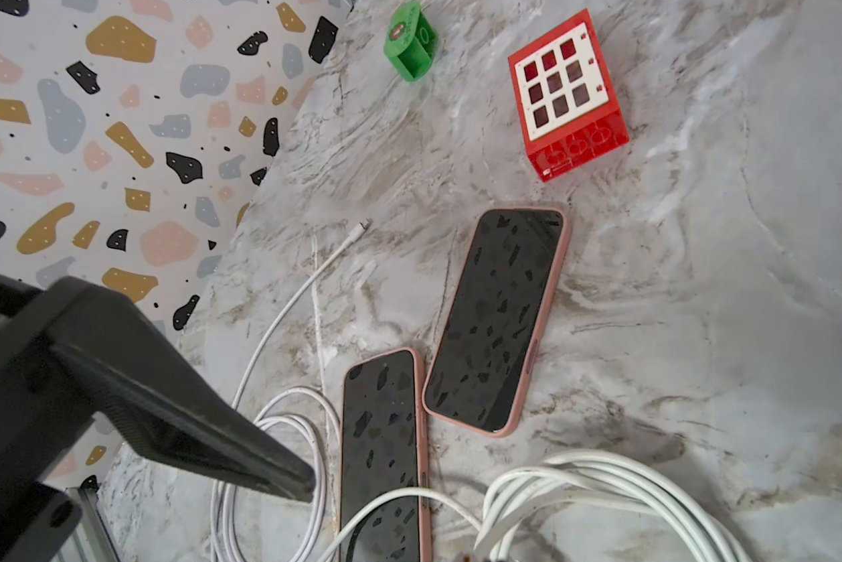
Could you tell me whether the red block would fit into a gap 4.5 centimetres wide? no
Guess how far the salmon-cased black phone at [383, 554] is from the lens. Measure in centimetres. 29.3
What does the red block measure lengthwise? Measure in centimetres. 9.6
